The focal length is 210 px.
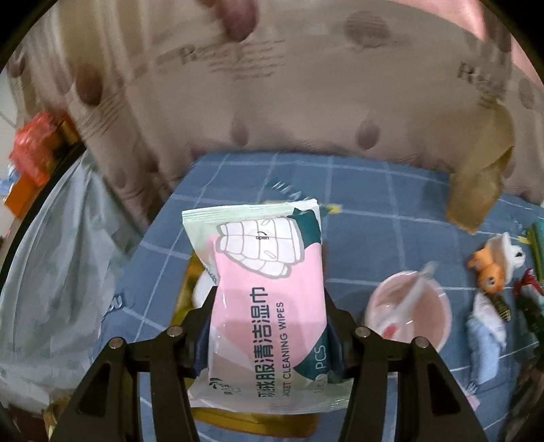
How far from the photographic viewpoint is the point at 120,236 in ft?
2.00

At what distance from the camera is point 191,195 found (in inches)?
16.29

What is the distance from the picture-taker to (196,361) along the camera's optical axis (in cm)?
6.7

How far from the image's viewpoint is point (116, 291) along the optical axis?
0.951 ft

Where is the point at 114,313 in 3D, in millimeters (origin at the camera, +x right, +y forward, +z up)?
(-266, 268, -137)

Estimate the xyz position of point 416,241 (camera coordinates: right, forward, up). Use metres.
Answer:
(0.239, 0.275, -0.011)

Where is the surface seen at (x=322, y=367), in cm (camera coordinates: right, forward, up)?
(2.4, 7.7, -5.9)

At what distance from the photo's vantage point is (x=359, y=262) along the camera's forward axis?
0.905ft

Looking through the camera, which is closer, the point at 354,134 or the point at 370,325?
the point at 370,325

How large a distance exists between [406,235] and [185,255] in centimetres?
36.9

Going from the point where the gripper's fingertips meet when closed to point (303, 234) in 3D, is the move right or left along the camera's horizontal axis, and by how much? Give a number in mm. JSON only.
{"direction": "right", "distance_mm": 19}

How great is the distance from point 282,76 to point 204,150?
0.29 meters

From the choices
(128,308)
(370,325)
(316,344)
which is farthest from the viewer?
(128,308)

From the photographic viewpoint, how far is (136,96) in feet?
1.04

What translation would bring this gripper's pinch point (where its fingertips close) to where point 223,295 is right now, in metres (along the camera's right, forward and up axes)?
(-0.021, -0.038, 0.007)

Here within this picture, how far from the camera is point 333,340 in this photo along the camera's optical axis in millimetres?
78

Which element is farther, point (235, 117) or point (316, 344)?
point (235, 117)

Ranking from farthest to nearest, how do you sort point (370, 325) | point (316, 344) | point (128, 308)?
point (128, 308) > point (370, 325) > point (316, 344)

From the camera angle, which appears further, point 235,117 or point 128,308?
point 235,117

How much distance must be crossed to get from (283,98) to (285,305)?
0.39 m

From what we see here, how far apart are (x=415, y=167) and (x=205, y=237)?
1.571 feet

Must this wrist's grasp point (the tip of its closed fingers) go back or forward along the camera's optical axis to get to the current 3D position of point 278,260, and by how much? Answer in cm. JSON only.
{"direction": "back", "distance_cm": 2.7}

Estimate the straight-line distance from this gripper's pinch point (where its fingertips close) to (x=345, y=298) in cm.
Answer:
16.4

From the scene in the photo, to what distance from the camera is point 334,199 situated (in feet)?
1.15

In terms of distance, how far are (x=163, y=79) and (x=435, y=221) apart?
629 mm

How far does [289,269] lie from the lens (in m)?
0.10

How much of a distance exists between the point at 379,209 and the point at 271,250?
293mm
